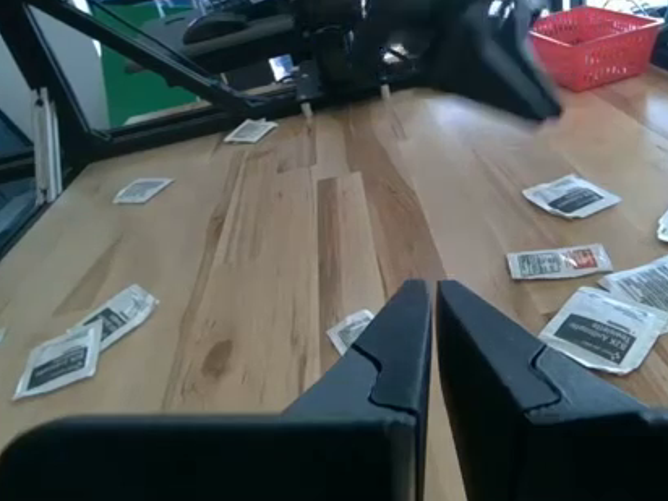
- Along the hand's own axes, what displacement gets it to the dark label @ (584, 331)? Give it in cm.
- right by 9.5 cm, down by 10.6 cm and forward by 14.8 cm
